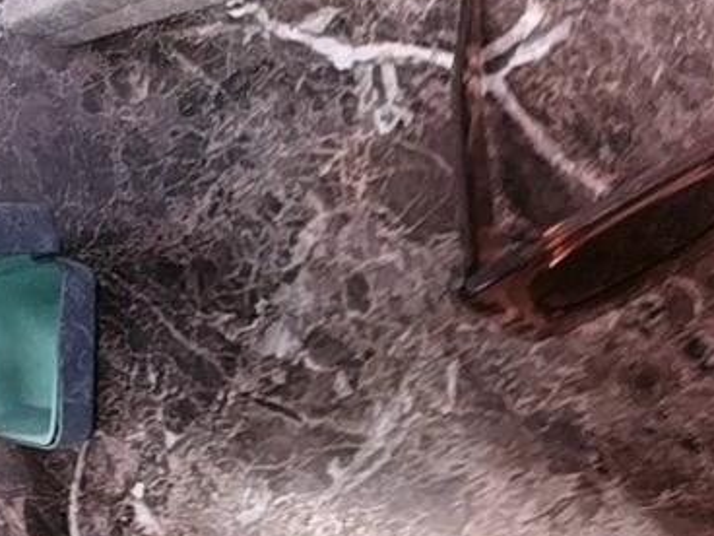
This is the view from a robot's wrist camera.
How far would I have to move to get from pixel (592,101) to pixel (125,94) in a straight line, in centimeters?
16.6

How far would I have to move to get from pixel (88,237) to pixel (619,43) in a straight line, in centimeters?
18.8

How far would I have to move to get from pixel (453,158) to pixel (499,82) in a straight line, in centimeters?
2.3

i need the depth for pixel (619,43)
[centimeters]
14.9

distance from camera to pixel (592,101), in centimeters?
15.1

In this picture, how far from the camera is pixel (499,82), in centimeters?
16.3

